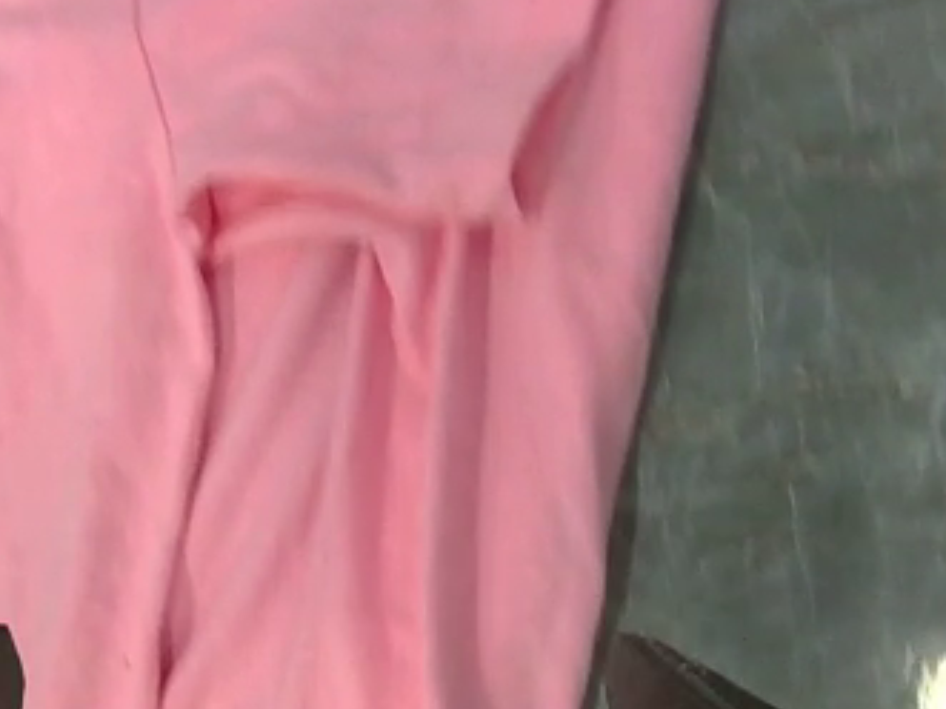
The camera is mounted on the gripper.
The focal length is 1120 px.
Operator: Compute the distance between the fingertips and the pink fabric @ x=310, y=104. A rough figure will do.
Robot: Distance from the claw tips to the pink fabric @ x=310, y=104 is estimated at 192 mm.
